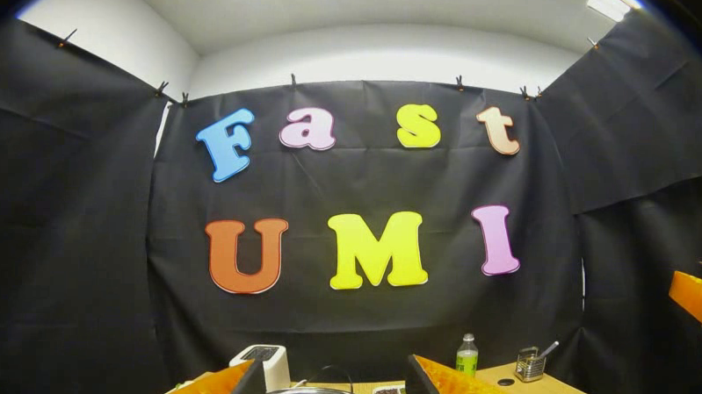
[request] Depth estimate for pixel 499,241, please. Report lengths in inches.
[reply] approx. 37.1 inches
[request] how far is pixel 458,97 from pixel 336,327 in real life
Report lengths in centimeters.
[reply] approx. 125.3 centimeters
